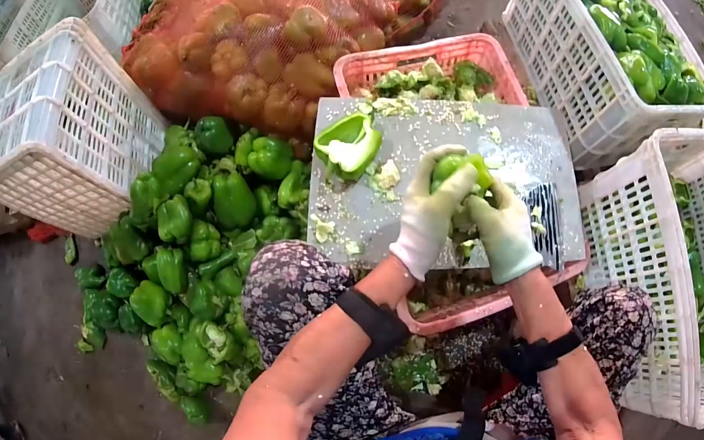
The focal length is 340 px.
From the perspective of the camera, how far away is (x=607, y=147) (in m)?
0.527

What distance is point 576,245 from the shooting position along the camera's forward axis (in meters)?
0.485

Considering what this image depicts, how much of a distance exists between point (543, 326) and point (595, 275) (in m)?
0.396

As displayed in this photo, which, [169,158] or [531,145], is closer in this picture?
[531,145]

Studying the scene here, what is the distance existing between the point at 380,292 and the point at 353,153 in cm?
24.1

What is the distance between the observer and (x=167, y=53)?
630 mm

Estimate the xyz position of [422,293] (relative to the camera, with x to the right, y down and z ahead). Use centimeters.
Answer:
(13.5, 14.6, 65.8)

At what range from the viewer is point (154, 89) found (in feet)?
2.313

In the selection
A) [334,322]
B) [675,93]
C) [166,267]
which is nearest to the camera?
[334,322]

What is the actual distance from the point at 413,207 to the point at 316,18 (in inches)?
19.39

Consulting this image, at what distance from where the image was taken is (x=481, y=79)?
663mm

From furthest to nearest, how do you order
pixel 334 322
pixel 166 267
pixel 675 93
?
pixel 166 267, pixel 675 93, pixel 334 322

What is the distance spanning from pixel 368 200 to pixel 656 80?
0.566 metres

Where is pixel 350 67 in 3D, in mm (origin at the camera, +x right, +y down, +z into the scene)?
(-11, -294, 623)

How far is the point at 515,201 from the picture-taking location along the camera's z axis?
0.348 m

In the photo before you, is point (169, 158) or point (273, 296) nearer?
point (273, 296)

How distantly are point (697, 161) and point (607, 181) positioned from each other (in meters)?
0.318

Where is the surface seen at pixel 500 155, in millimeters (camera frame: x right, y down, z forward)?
(250, -108, 537)

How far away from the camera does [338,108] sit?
57.2cm

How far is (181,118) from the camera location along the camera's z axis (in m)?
0.780

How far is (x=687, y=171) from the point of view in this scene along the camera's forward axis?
49.8 centimetres

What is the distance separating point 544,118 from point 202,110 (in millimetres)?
749
